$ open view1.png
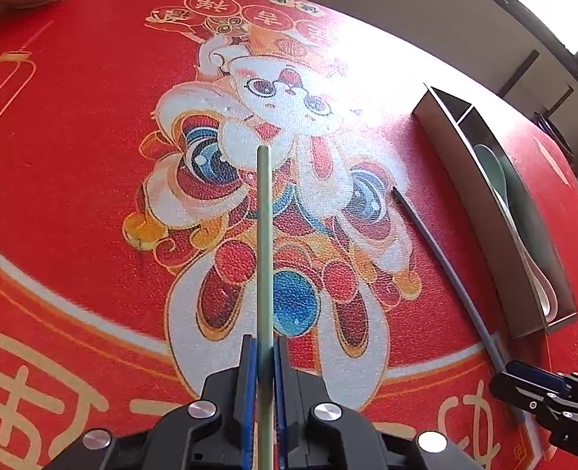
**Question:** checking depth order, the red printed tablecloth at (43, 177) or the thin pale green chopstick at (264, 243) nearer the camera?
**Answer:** the thin pale green chopstick

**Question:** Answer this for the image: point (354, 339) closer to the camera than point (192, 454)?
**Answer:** no

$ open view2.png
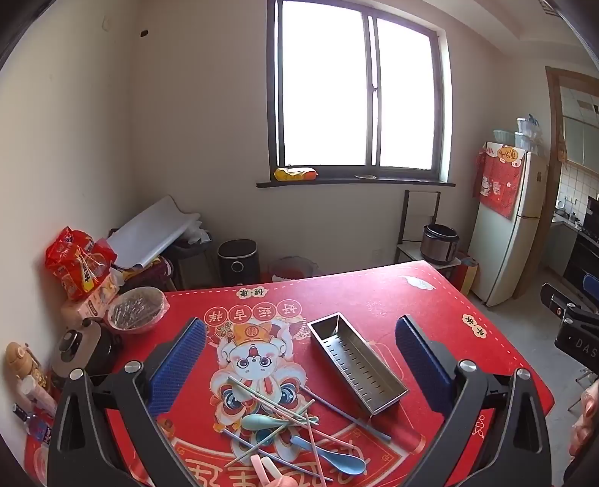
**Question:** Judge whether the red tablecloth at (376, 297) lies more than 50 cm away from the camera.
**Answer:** yes

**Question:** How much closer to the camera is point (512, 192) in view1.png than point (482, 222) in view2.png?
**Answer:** 122.3 cm

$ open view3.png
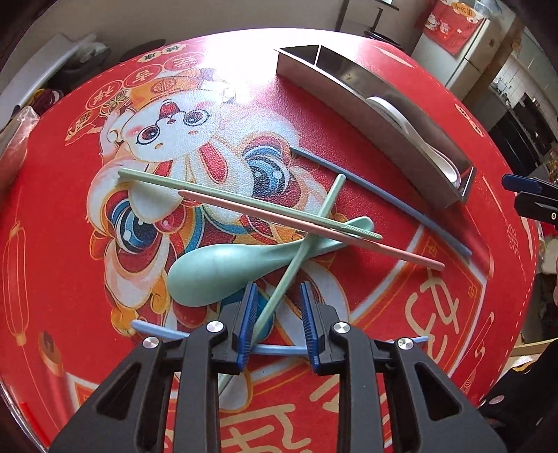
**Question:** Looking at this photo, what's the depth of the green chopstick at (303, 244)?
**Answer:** ~13.6 cm

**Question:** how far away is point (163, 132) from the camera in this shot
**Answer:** ~17.6 cm

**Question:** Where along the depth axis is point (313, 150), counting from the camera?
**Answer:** ~18.4 cm

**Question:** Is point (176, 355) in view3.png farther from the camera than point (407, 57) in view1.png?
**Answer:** no

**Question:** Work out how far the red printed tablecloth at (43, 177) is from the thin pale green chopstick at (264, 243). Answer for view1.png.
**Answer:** ~14.9 cm

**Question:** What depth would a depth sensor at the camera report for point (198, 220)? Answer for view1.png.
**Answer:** ~19.2 cm

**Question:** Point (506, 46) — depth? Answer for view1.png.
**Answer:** ~107.3 cm

